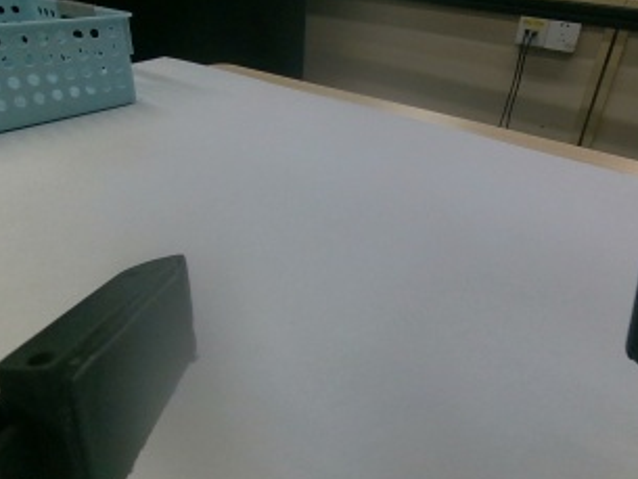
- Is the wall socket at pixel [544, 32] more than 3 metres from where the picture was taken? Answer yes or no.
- no
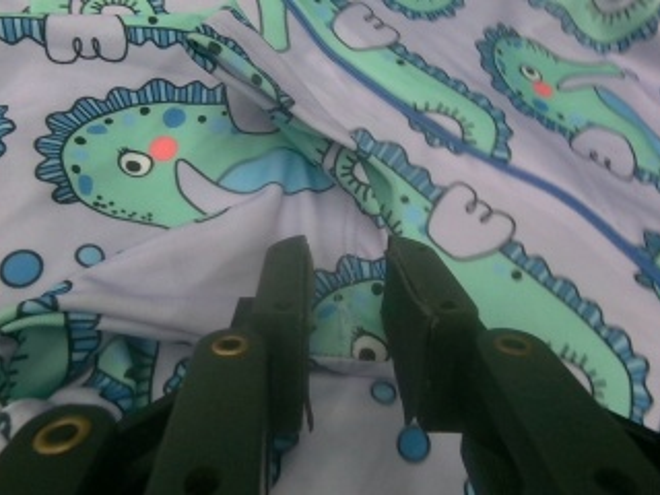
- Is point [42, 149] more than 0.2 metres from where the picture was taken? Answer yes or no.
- no
